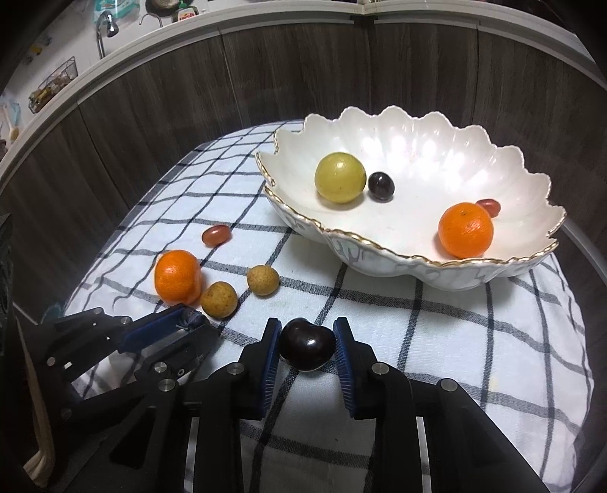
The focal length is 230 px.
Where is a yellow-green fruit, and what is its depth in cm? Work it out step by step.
Pixel: (340, 178)
Endpoints: (317, 166), (363, 189)
Size in pixels = sqrt((363 - 317)^2 + (189 - 166)^2) = 51 px
Actual size ≈ 4.5 cm
Distance = focal length * actual size / size in pixels = 230 * 4.5 / 51 = 20.3 cm
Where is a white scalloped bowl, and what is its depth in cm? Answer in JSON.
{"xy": [439, 165], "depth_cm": 24.4}
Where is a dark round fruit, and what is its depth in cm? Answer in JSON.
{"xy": [306, 346], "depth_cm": 11.7}
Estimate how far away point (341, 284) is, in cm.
16.9
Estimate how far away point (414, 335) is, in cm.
13.4
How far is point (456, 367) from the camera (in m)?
0.11
